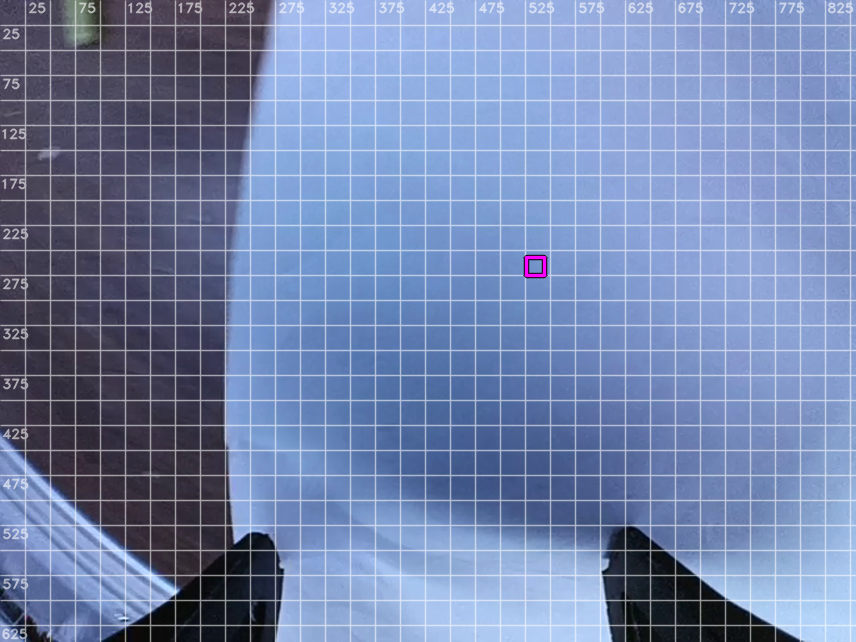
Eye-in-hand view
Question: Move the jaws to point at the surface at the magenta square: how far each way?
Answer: right 0.014 m and up 0.066 m

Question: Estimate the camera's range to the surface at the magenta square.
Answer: ~0.070 m

